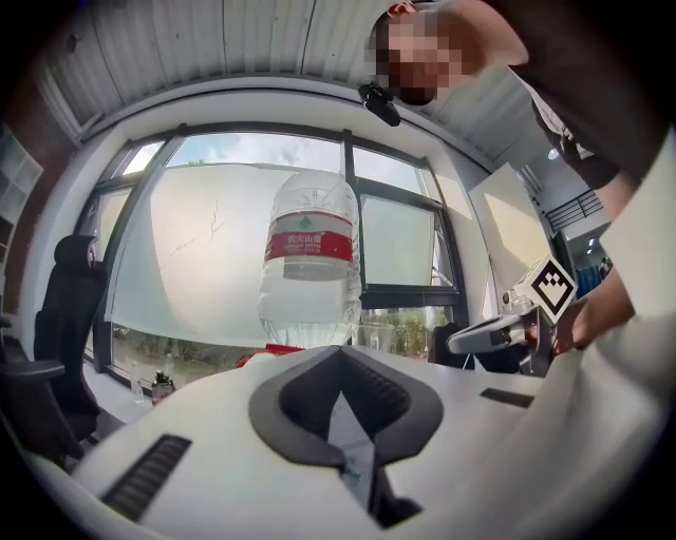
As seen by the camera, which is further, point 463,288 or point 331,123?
point 331,123

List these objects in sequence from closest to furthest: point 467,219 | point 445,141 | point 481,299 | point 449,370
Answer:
point 449,370
point 481,299
point 467,219
point 445,141

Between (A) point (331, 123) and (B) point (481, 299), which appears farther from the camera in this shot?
(A) point (331, 123)

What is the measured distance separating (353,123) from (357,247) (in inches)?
58.70

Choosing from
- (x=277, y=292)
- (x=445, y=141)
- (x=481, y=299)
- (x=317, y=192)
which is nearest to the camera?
(x=277, y=292)

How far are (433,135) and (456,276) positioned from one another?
1.46 metres

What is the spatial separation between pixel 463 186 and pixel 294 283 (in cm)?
153.6

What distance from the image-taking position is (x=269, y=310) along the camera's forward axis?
0.907 feet

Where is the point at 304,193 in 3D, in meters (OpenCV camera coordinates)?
(-0.072, -0.168, 0.329)

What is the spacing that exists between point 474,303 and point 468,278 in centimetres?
19.1

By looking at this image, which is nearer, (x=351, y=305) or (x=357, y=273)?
(x=351, y=305)

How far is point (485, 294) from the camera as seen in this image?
86.3 cm

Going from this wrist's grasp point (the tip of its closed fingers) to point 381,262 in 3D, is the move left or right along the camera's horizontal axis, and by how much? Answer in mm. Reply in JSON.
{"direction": "right", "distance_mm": 299}

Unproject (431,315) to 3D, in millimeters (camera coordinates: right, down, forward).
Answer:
(810, 403, 1227)

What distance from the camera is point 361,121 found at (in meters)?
1.12

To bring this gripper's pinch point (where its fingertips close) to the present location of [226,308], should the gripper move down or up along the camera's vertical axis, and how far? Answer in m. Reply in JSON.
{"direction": "down", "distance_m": 0.155}

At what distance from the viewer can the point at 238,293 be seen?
769mm

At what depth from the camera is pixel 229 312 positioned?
2.405ft

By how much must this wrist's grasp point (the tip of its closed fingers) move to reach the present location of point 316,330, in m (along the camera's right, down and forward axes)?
(-0.044, 0.053, 0.154)

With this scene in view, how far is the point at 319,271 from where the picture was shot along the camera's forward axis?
286 mm

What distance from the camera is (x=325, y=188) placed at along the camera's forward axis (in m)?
0.34

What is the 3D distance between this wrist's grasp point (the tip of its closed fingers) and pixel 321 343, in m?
0.18

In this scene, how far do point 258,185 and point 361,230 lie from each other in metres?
0.78

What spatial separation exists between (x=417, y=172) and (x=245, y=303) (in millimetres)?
2004

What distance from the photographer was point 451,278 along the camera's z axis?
43.51 inches

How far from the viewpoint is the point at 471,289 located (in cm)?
98.3

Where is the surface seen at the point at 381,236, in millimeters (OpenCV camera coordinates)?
(320, -234, 1107)
